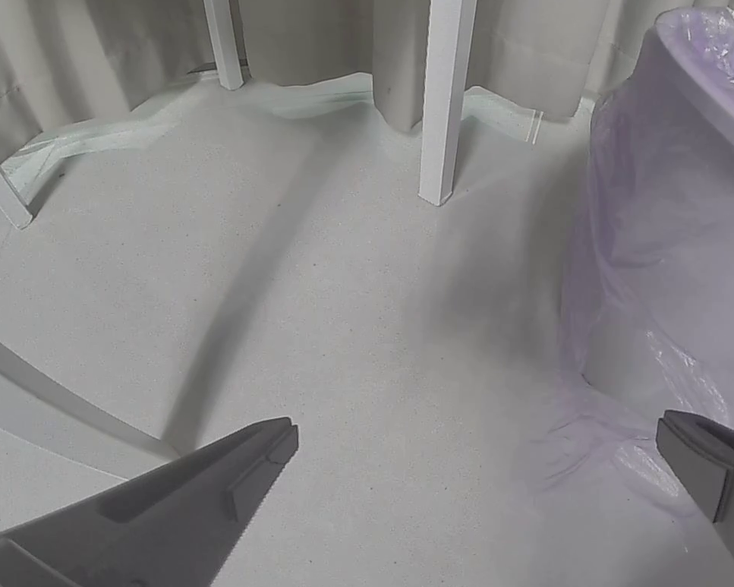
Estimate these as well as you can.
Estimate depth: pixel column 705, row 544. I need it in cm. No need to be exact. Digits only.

19

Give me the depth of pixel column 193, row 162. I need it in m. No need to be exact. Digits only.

0.45

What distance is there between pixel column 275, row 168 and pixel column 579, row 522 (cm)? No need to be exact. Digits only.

43

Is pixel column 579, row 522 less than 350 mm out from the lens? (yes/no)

yes

